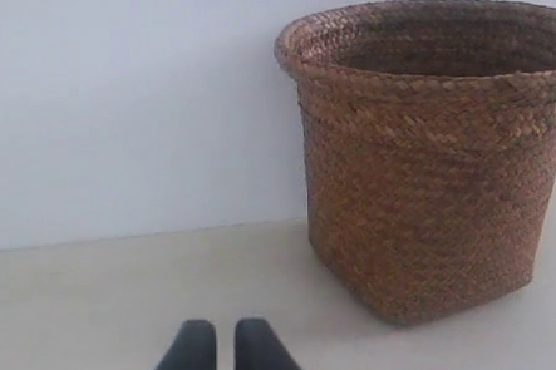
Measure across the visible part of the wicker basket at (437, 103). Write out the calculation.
Actual size ≈ 29.2 cm
Edges: (436, 1), (490, 298)
Apparent size = √((490 − 436)² + (298 − 1)²) = 302 px
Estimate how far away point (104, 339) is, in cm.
54.5
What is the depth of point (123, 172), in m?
0.657
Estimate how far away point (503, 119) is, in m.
0.423
